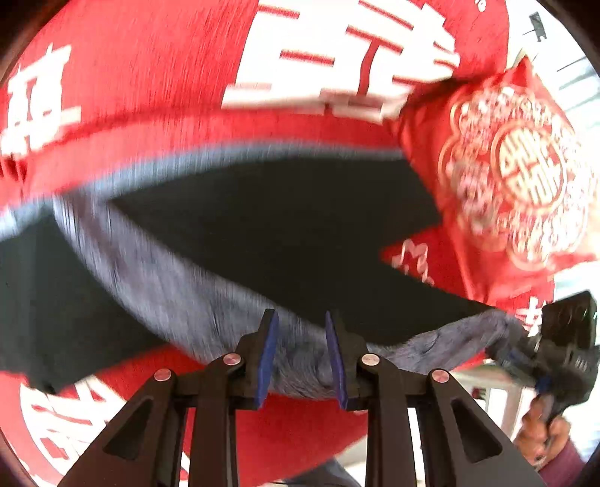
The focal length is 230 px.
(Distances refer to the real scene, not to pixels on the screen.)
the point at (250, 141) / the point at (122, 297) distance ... 21 cm.
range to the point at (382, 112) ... 34 cm.
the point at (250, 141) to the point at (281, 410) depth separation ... 7 cm.
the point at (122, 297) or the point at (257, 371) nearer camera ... The point at (257, 371).
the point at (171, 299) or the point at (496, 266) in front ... The point at (171, 299).
